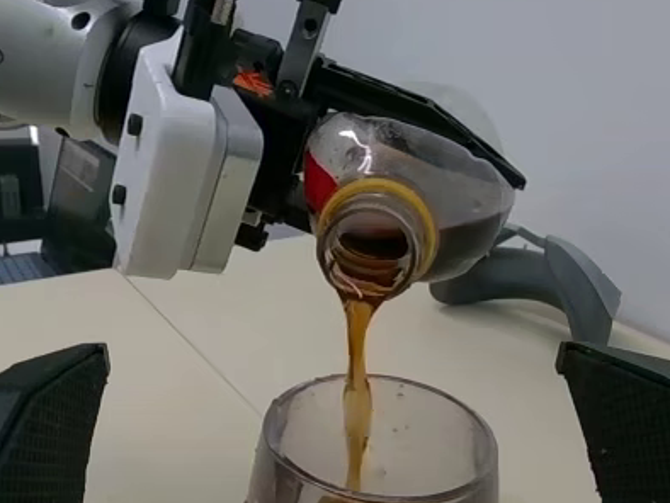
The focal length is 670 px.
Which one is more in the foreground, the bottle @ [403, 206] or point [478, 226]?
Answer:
The bottle @ [403, 206]
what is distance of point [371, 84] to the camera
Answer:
210 mm
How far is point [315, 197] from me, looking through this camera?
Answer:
187 mm
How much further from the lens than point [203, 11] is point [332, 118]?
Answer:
31 mm
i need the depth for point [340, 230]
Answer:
167 mm
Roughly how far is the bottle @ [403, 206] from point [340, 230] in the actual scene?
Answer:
16 mm
